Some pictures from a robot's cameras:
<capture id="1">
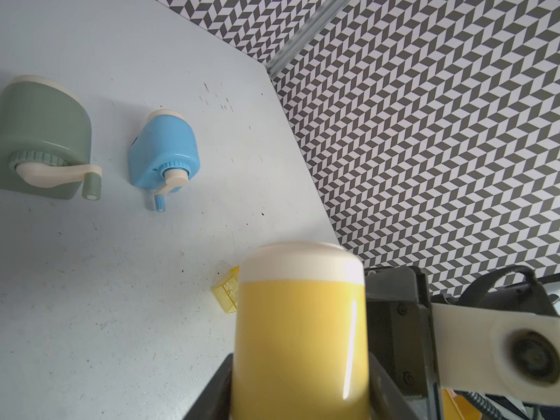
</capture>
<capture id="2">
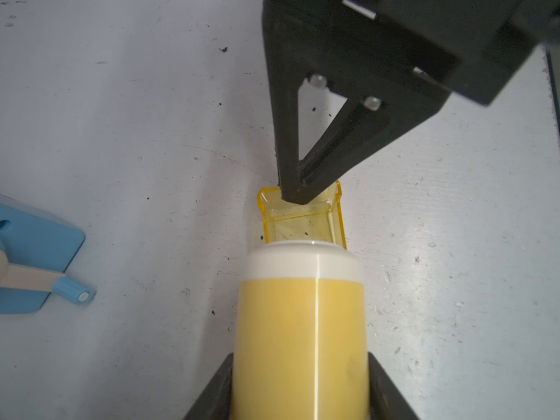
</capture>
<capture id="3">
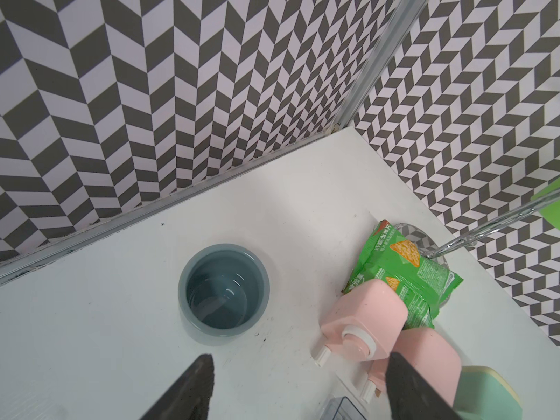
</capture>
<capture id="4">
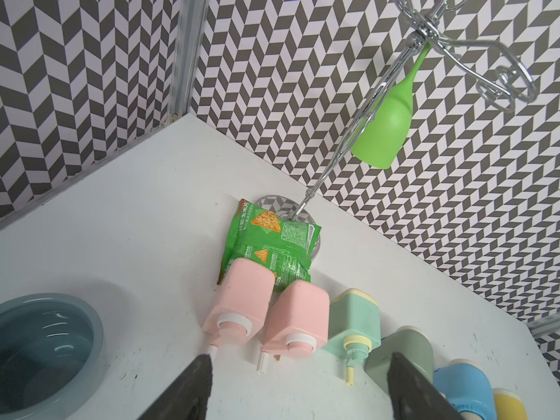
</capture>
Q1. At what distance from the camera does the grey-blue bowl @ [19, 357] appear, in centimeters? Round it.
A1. 19

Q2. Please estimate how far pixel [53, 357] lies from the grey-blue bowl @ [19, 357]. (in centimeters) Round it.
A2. 2

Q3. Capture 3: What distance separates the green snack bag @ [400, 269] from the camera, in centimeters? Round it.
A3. 31

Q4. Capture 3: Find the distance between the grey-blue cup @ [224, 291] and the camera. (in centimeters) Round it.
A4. 26

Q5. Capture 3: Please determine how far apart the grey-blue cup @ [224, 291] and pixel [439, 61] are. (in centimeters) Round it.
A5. 50

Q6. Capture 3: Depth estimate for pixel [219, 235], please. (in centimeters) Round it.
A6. 32

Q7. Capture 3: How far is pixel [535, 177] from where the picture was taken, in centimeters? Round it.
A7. 39

